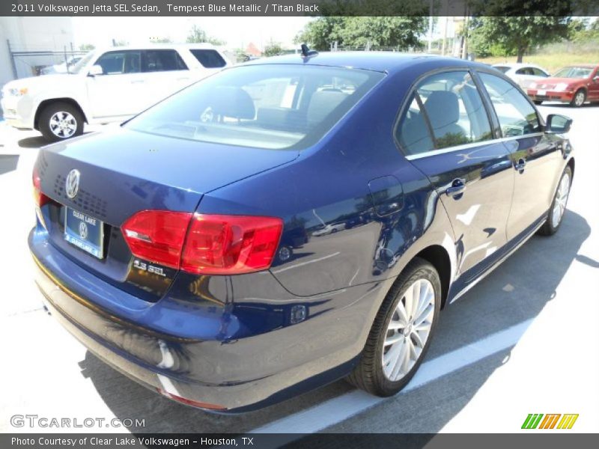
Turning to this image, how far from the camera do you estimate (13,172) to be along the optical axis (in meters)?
7.18

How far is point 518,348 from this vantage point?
3068mm

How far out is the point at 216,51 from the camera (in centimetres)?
1096

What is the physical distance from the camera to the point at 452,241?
106 inches

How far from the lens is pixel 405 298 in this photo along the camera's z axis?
8.11ft

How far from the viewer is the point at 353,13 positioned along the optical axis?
48.7m

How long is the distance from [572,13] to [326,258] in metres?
31.8

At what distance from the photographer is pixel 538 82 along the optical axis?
17.8 m

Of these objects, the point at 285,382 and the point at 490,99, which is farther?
the point at 490,99

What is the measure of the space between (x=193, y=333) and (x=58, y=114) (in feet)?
30.4

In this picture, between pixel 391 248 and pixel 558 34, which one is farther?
pixel 558 34

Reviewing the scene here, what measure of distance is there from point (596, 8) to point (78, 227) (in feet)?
108

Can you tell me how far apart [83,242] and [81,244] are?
0.02 meters

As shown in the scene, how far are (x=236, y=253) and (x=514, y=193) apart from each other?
2.46 metres

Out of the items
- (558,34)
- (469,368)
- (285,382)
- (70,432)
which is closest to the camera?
(285,382)

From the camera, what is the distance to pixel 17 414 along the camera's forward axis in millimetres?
2428

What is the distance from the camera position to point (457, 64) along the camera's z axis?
311 cm

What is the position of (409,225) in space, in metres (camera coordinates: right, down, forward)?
(0.52, 0.01, 2.28)

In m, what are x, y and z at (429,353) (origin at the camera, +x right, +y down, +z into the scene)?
(0.81, 0.80, 3.01)

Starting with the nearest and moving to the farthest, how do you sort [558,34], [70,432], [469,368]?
[70,432] < [469,368] < [558,34]

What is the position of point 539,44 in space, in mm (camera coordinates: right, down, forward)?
(14349, -10767, 28984)

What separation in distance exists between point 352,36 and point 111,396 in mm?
48991

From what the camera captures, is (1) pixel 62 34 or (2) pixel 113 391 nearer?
(2) pixel 113 391
